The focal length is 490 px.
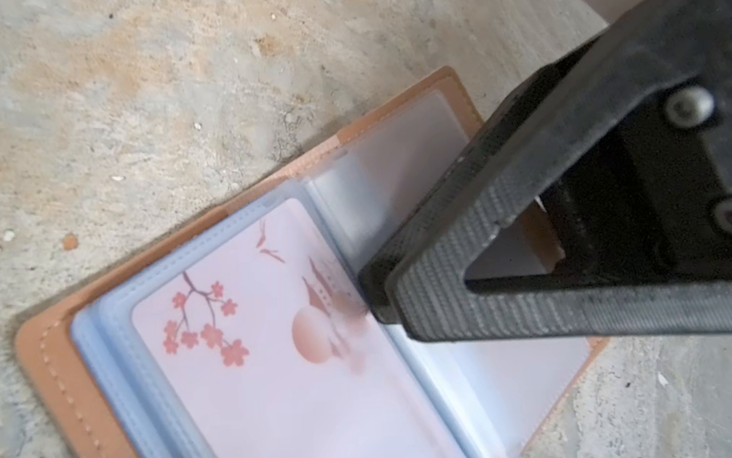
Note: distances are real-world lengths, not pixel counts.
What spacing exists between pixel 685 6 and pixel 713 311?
0.057 meters

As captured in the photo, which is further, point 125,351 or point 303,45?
point 303,45

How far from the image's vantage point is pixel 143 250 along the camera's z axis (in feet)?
0.326

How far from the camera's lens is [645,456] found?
20.9 centimetres

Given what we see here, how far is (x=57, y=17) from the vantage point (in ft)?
0.331

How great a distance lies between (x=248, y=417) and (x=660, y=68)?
0.342 ft

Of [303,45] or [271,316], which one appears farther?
[303,45]

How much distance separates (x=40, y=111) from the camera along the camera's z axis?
0.092m

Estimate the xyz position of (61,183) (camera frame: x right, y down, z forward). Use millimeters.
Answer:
(-64, -9, 91)

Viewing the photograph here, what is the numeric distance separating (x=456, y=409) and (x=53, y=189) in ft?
0.375

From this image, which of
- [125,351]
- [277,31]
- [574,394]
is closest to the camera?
[125,351]

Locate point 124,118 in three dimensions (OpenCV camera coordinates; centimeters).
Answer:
(-5.6, -2.4, 10.5)

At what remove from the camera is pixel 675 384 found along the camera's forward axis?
0.242m

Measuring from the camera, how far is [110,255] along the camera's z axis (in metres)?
0.094

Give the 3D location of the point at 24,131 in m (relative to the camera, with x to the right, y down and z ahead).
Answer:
(-0.071, -0.019, 0.089)

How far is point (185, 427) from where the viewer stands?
86 mm

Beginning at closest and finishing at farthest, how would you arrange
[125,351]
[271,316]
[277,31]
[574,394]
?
[125,351], [271,316], [277,31], [574,394]

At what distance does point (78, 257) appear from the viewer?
8.9 centimetres

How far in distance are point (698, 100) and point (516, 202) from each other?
37 mm

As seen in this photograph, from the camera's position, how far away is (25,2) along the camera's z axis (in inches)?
3.81

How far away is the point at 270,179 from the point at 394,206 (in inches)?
1.43

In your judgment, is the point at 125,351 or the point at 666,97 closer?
the point at 125,351
